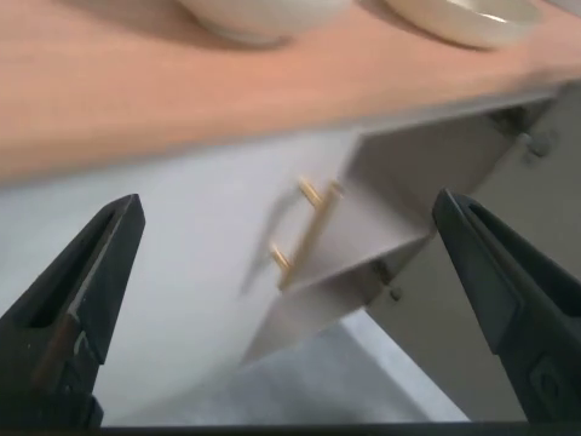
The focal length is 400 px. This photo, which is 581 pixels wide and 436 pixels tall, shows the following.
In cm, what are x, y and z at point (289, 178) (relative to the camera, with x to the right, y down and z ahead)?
(-0.1, -2.6, 25.8)

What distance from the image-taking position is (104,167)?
6.27 inches

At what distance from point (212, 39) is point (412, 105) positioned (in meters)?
0.132

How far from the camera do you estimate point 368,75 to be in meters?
0.228

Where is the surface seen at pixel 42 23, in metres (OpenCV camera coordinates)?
(-0.107, -0.084, 0.162)

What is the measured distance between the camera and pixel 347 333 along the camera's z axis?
40.20 inches

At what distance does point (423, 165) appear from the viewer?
2.380 feet

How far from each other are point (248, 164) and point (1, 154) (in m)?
0.122

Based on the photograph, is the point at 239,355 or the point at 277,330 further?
the point at 277,330

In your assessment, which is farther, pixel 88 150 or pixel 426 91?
pixel 426 91

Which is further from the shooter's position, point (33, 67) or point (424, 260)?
point (424, 260)

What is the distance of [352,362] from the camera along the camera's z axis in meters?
0.974

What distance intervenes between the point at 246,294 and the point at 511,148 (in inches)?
17.69

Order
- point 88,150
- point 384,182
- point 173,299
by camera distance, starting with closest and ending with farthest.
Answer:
point 88,150 → point 173,299 → point 384,182

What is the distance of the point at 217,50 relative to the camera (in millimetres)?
192

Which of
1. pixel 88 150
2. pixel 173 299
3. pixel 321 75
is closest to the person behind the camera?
pixel 88 150

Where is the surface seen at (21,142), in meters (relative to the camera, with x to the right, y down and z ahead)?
(-0.087, -0.025, 0.121)

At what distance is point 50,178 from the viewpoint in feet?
0.487

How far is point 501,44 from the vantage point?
1.089ft

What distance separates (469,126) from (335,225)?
0.260 metres

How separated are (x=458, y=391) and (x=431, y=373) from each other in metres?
0.059

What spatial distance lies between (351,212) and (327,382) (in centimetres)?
44.6

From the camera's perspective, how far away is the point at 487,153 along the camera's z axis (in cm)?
62.4
